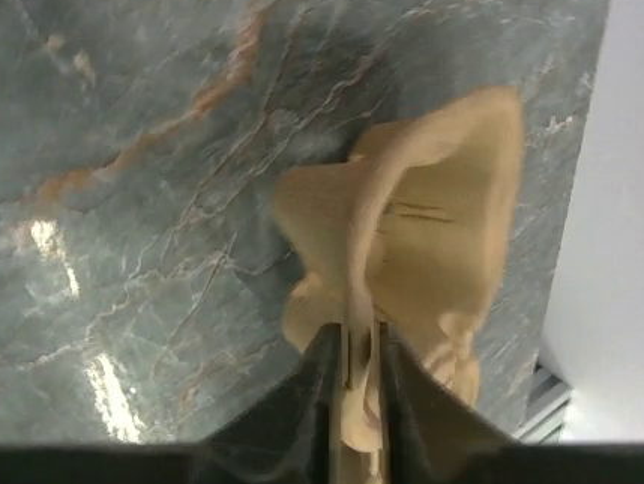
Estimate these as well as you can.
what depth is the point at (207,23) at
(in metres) 0.155
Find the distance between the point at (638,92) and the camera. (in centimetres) 28.9
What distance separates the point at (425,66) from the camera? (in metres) 0.203
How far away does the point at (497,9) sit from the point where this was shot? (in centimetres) 21.1
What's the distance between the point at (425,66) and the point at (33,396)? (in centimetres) 16.1
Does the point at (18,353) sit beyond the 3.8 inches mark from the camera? yep
